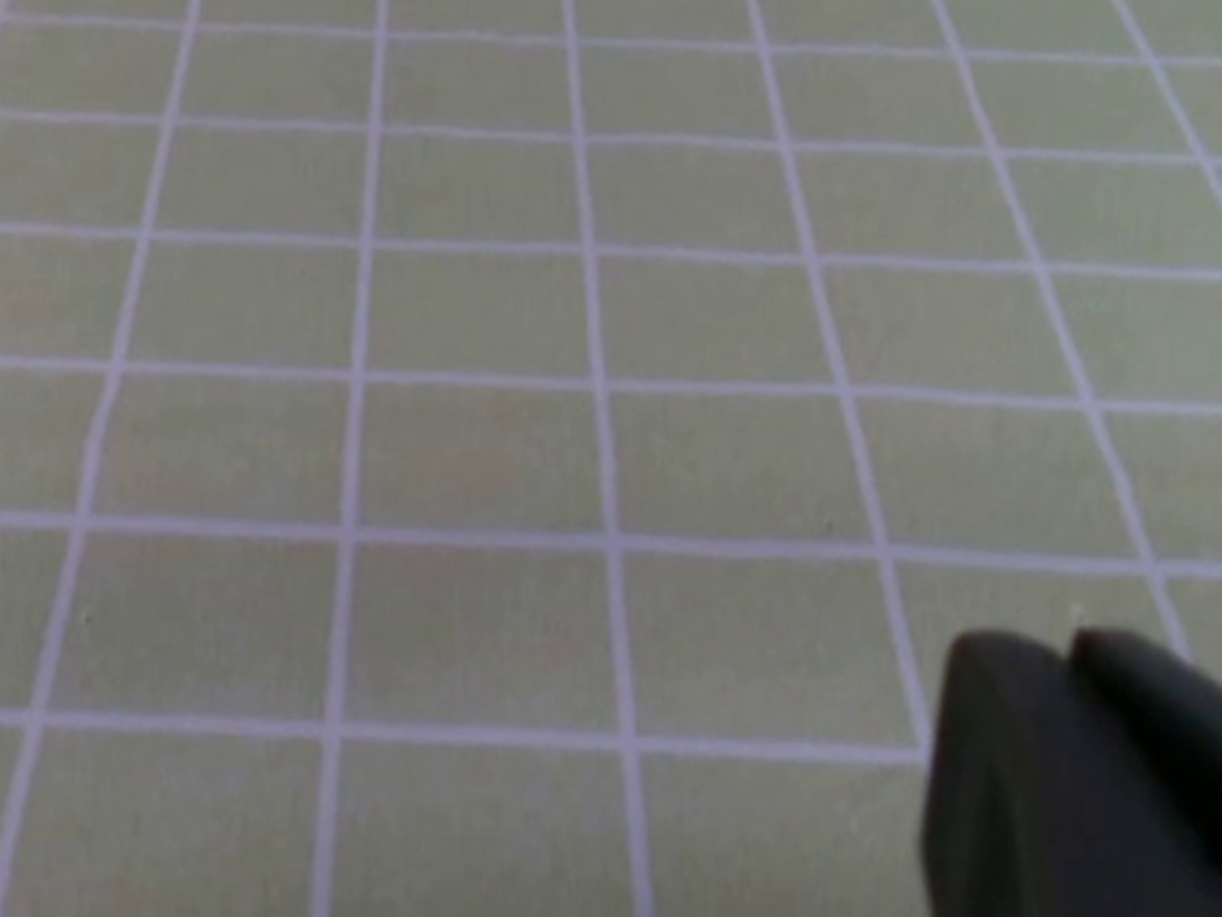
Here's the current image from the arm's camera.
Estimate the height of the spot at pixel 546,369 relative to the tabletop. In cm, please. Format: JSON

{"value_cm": 0.0}

